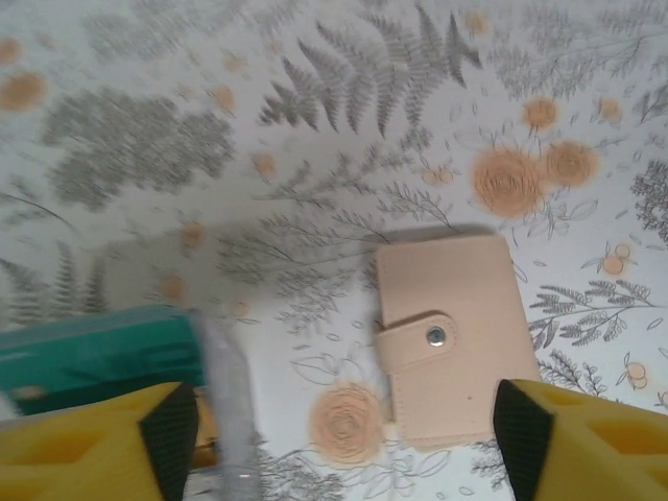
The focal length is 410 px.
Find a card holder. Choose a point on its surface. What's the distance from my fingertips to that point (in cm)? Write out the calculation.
Where the fingertips would meet: at (345, 399), depth ≈ 9.4 cm
Card holder: at (455, 336), depth ≈ 21.4 cm
Ahead = object depth - fingertip depth = 21.4 - 9.4 = 12.0 cm
Right of the fingertips ≈ 6.0 cm
Down from the fingertips ≈ 1.1 cm
Distance = sqrt(ahead^2 + right^2 + down^2) = sqrt(12.0^2 + 6.0^2 + 1.1^2) = 13.5 cm
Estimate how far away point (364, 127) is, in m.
0.265
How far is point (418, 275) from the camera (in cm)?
22.5
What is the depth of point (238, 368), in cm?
22.4
